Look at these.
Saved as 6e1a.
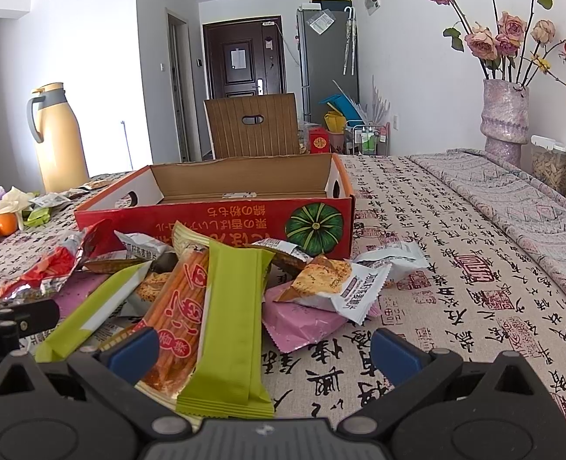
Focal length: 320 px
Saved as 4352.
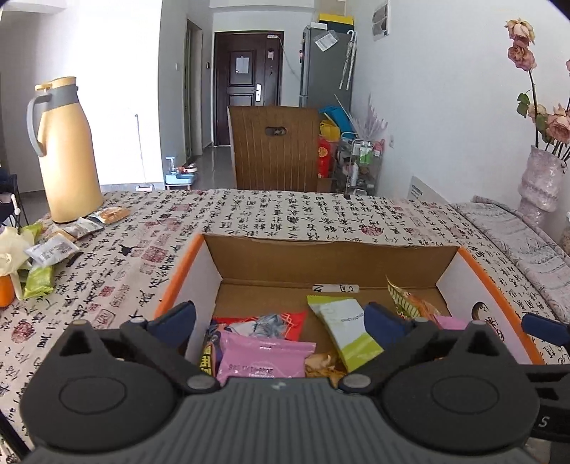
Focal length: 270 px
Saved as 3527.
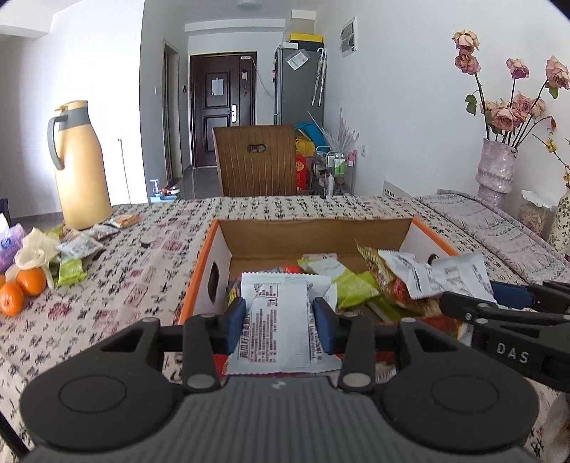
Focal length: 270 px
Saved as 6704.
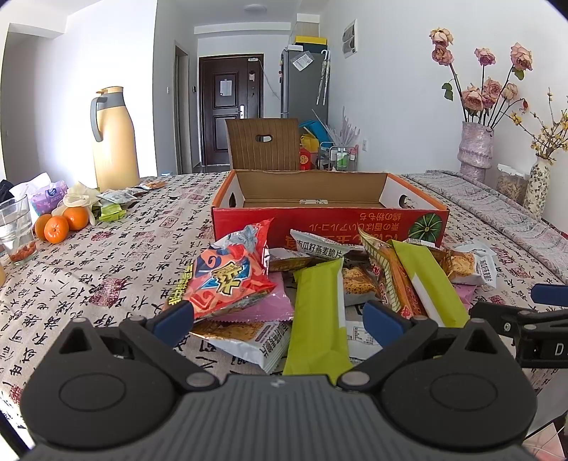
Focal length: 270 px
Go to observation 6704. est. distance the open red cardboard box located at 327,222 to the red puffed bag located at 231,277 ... 16.2 centimetres
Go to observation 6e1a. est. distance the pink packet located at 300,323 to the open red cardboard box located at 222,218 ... 14.6 centimetres
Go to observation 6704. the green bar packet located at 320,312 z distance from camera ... 19.8 centimetres
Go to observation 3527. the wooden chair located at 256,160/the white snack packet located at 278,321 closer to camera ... the white snack packet
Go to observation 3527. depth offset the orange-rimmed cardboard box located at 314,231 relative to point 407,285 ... 16.4 centimetres
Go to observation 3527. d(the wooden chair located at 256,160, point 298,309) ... 112.3 centimetres
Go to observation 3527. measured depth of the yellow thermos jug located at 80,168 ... 46.4 centimetres
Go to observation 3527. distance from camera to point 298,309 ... 13.5 centimetres
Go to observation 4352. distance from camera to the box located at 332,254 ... 29.4 centimetres
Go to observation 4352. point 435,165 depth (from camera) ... 116.3 centimetres
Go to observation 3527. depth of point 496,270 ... 38.2 centimetres
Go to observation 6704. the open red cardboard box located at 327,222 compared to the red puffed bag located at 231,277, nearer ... the red puffed bag
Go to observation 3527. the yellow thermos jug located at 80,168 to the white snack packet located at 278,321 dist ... 59.8 centimetres
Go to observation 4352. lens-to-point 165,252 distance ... 37.0 centimetres
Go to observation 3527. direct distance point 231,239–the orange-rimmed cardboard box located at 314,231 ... 12.5 centimetres
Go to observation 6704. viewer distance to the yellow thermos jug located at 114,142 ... 58.9 centimetres
